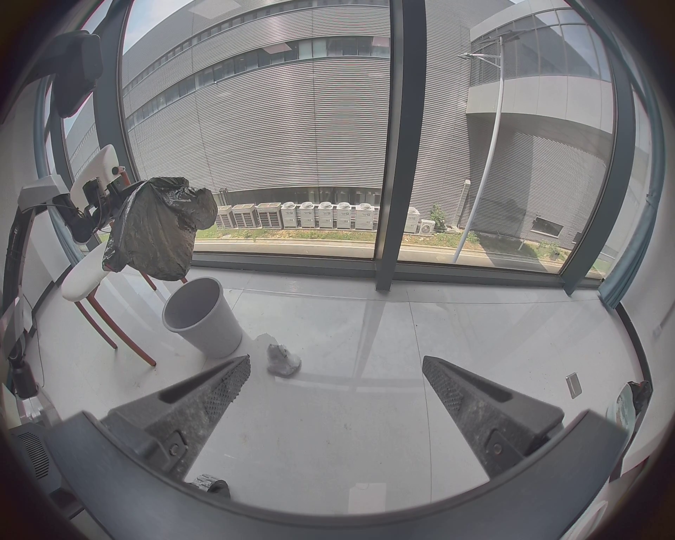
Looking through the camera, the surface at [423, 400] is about 459 millimeters away.
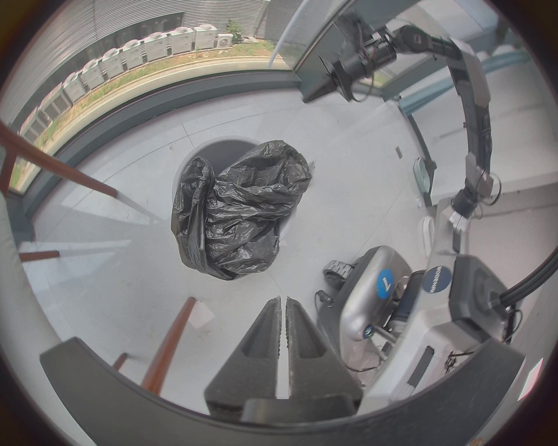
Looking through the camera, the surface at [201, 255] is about 203 millimeters away.
